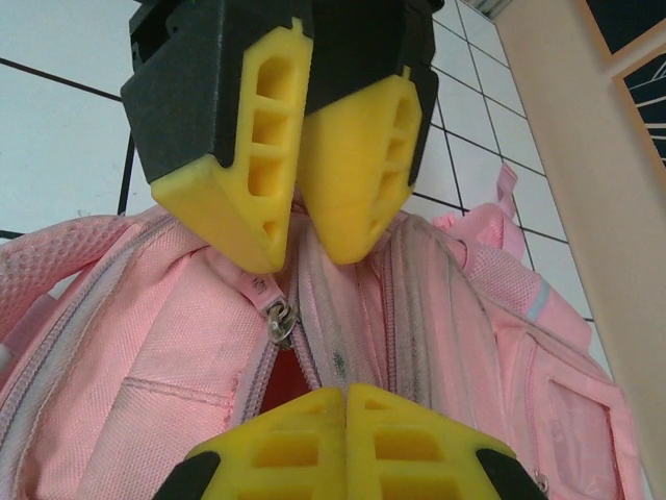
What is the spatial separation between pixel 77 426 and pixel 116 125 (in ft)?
0.608

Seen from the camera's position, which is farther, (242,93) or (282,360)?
(282,360)

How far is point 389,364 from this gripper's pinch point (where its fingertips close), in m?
0.048

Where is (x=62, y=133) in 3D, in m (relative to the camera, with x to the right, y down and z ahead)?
(-0.147, -0.066, 0.222)

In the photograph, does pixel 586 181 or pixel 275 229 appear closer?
pixel 275 229

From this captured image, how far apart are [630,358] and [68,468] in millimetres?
549

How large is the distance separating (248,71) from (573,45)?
67.3 centimetres

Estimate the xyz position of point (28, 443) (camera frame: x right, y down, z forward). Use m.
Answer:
(-0.079, 0.049, 0.106)

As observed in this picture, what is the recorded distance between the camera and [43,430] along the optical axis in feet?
0.366

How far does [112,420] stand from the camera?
4.42 inches

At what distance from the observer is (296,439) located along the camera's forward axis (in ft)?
0.231

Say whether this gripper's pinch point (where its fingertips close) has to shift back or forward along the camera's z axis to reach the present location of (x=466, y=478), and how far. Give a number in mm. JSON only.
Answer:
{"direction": "back", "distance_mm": 37}

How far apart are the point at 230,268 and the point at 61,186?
0.447ft

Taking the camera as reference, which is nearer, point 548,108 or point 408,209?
point 408,209

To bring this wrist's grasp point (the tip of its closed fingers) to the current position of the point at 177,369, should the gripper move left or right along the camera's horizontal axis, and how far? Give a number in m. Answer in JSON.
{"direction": "left", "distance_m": 0.048}

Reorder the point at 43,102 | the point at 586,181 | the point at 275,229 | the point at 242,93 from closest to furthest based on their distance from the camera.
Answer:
the point at 242,93, the point at 275,229, the point at 43,102, the point at 586,181

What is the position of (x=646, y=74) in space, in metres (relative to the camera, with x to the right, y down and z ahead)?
(0.391, -0.224, 0.508)

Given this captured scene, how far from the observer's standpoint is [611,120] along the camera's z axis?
0.530m

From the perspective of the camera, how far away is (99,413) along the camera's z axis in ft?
0.384

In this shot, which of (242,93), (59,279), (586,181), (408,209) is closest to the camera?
(242,93)

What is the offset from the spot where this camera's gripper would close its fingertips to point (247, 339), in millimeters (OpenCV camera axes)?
(-28, -8, 33)

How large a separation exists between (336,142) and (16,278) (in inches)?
4.37

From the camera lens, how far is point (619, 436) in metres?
0.314

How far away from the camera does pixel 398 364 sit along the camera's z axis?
0.136m

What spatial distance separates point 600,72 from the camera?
55.2 centimetres

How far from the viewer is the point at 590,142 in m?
0.546

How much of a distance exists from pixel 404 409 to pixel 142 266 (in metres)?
0.099
